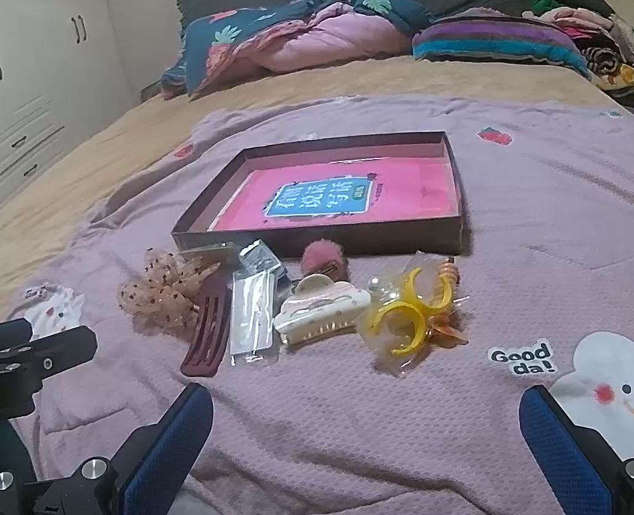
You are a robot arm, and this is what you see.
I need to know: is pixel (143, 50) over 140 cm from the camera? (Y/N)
Y
